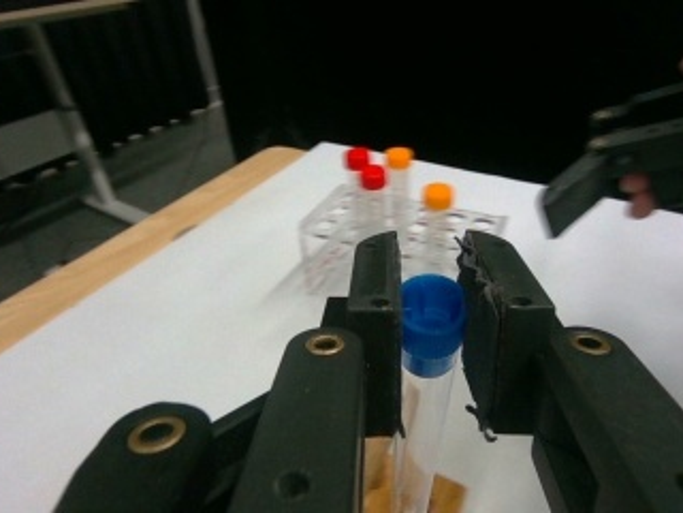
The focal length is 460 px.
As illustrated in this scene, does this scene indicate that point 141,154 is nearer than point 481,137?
No

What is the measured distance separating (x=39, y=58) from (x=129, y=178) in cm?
64.8

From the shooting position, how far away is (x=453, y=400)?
0.318 meters

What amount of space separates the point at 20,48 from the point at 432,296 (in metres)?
2.223

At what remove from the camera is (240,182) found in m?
0.653

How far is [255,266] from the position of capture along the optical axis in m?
0.465

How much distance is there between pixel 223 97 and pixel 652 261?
1.431 meters

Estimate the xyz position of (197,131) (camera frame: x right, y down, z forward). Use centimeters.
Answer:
(-74.4, -65.3, 250.0)

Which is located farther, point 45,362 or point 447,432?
point 45,362

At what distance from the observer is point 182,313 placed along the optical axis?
0.418m

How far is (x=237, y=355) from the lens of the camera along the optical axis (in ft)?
1.220

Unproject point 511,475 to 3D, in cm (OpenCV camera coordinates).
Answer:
(10.3, 13.3, 27.2)

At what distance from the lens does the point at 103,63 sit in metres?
2.166

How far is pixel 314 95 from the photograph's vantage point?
134.0 cm

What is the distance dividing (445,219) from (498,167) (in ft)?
2.533

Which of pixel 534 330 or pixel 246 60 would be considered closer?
pixel 534 330

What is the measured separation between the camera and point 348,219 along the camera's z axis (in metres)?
0.393
